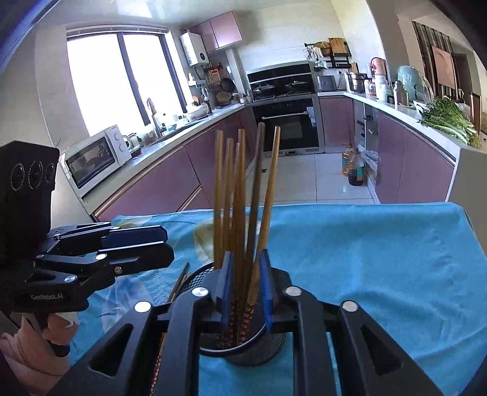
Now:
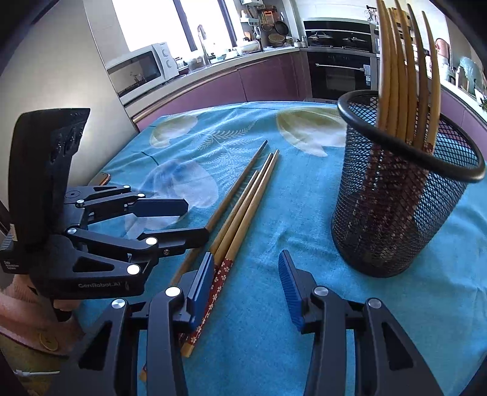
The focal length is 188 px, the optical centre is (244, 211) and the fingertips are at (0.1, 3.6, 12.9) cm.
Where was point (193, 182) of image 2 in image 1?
[139, 299]
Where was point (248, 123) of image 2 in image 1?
[173, 240]
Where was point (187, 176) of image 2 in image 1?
[136, 292]
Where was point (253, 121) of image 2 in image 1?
[177, 238]
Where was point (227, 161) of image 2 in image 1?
[159, 281]
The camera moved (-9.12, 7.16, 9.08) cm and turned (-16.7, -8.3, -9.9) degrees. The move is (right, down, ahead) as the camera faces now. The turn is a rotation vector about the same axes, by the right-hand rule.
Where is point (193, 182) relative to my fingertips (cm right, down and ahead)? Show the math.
Same point in image 1: (139, 299)
Lens distortion: too large to triangulate
Depth by eye ≈ 21.7 cm
Right of the camera ≈ -6.1 cm
Down from the camera ≈ -3.4 cm
Offset = (right, down, depth) - fingertips = (-6.1, -3.4, 21.7) - (0.1, 3.6, 12.9) = (-6.2, -7.0, 8.8) cm
Would closing now pinch that exact spot? no
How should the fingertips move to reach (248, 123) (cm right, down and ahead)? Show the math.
Same point in image 1: (173, 240)
Lens distortion: too large to triangulate
Depth by eye ≈ 27.1 cm
Right of the camera ≈ 0.6 cm
Down from the camera ≈ -13.8 cm
Offset = (right, down, depth) - fingertips = (0.6, -13.8, 27.1) - (0.1, 3.6, 12.9) = (0.5, -17.4, 14.2) cm
Would closing now pinch that exact spot? no
